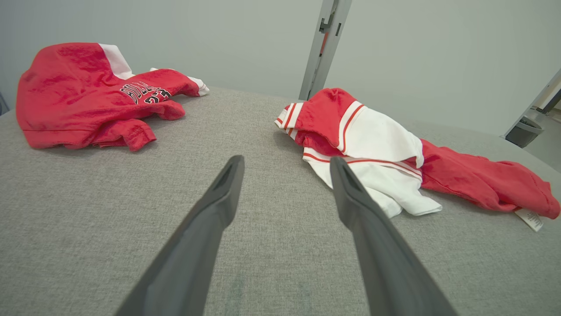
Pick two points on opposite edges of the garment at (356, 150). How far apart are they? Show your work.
Real size ≈ 18.8 cm
Endpoints: (285, 108), (419, 187)
Size in the image = √((419 - 285)² + (187 - 108)²) = 156 px
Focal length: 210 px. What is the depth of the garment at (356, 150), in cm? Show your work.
Depth = focal length × real size / size in the image = 210 × 18.8 / 156 = 25.3 cm
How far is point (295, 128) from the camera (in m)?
0.255
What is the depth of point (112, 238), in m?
0.160
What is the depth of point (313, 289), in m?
0.161
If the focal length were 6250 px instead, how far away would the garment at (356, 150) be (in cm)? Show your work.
Depth = focal length × real size / size in the image = 6250 × 18.8 / 156 = 753.2 cm
